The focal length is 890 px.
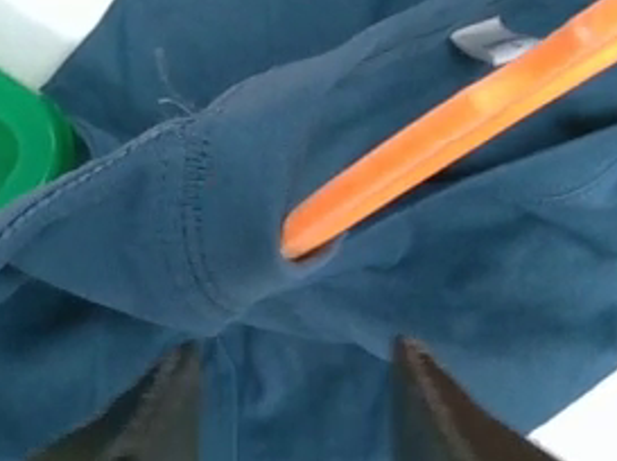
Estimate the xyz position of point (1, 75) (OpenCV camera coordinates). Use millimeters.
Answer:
(-82, -41, 237)

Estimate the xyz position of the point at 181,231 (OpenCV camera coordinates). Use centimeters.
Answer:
(-2.2, 0.0, 15.5)

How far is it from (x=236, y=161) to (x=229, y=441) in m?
0.142

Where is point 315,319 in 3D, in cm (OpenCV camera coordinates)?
(0.2, 2.3, 23.1)

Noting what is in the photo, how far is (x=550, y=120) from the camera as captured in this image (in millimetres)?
220

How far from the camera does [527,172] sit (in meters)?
0.220

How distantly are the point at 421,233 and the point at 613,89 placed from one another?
7.0 centimetres

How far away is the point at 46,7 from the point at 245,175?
7.08 inches

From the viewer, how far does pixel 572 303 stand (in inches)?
9.59

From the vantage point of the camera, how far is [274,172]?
14.7 centimetres

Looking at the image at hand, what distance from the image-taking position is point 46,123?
0.236 meters

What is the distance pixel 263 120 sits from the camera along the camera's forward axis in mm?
148

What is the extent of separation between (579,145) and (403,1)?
9.4cm

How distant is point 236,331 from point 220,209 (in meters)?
0.117

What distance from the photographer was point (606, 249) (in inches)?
9.54

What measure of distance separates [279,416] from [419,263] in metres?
0.062

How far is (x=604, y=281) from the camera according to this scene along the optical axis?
24.3 centimetres

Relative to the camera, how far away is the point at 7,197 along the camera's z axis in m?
0.238
